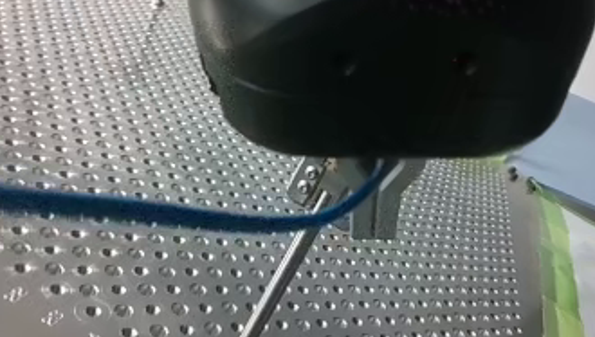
Let me know how far beyond point [220, 278] point [107, 121] sits along the viewing direction. Answer in cm. Answer: 10.3
Identify the one closer to the camera: point [350, 81] or point [585, 141]. Answer: point [350, 81]
how far away is point [145, 2] from the camera in this shot
Answer in cm. Answer: 71.5
Estimate how far from the lens point [368, 285] is. Answer in cm. Answer: 37.9
distance from camera to point [594, 45] in cm? Answer: 126.7
Measure the straight-line distance from point [107, 121] to point [368, 285]. Answer in cm. Answer: 22.9
what is distance between point [350, 81] and point [594, 45]
Answer in cm. Answer: 140.0
